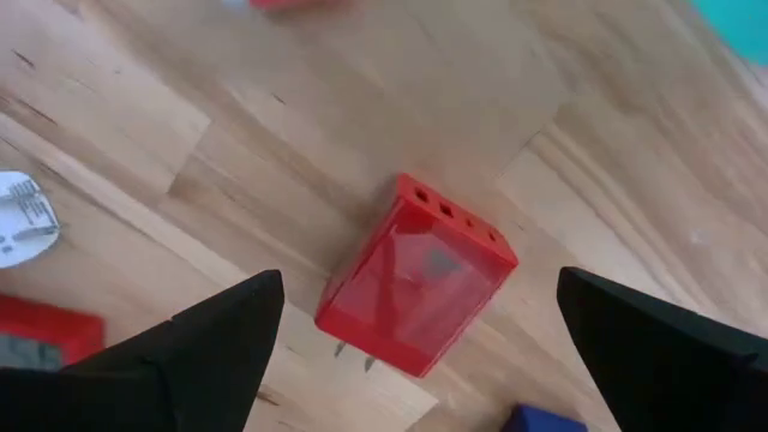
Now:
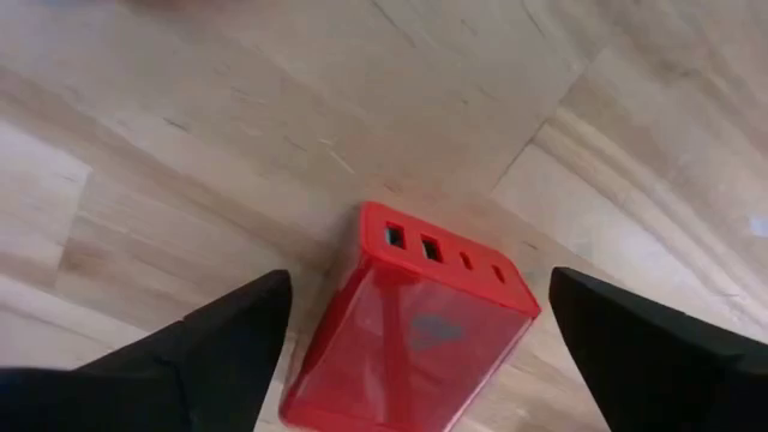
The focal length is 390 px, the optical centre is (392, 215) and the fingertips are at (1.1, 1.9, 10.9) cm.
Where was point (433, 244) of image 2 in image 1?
[447, 209]
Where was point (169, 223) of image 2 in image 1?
[255, 170]
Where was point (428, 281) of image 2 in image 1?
[439, 223]
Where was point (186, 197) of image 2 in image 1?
[272, 152]
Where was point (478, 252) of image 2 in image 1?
[478, 222]
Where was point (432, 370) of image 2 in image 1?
[435, 295]
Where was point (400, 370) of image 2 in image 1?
[407, 293]
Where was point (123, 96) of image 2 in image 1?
[246, 73]
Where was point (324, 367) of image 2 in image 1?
[350, 288]
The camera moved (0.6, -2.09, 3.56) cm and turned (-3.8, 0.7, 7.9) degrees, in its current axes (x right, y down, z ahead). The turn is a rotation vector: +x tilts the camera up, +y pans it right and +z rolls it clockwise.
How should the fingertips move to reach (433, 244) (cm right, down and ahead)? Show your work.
Match in image 1: (447, 209)
Lens distortion: small
Corrected for the turn = (447, 209) rotated by (3.8, -0.7, -7.9) degrees = (439, 176)
Disparity in y = 176 - 244 = -68 px
Pixels from centre = 176 - 215 = -39 px
Depth = (focal length * move down - pixels from centre * move ahead) / disparity = (390 * (-2.09) - (-39) * 3.56) / (-68) = (-815.1 - (-138.84)) / (-68) = -676.26 / (-68) = 9.9 cm
Right of the camera = (x - centre x) * depth / focal length = (433 - 392) * 9.9 / 390 = 1.0 cm
Down from the camera = (y - centre y) * depth / focal length = (244 - 215) * 9.9 / 390 = 0.7 cm
Offset = (right, down, depth) - fingertips = (1.0, 0.7, 9.9) - (1.1, 1.9, 10.9) = (-0.1, -1.2, -1.0) cm
Would closing now pinch that exact spot? maybe
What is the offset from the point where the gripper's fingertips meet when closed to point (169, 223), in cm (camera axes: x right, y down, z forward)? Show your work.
Match in image 1: (255, 170)
Lens distortion: small
Corrected for the turn = (255, 170) rotated by (3.8, -0.7, -7.9) degrees = (242, 163)
Disparity in x = 242 - 169 = 73 px
Pixels from centre = 242 - 392 = -150 px
Depth = (focal length * move right - pixels from centre * move ahead) / disparity = (390 * 0.6 - (-150) * 3.56) / 73 = (234 - (-534)) / 73 = 768 / 73 = 10.5 cm
Right of the camera = (x - centre x) * depth / focal length = (169 - 392) * 10.5 / 390 = -6.0 cm
Down from the camera = (y - centre y) * depth / focal length = (223 - 215) * 10.5 / 390 = 0.2 cm
Offset = (right, down, depth) - fingertips = (-6.0, 0.2, 10.5) - (1.1, 1.9, 10.9) = (-7.1, -1.7, -0.4) cm
Would closing now pinch that exact spot? no
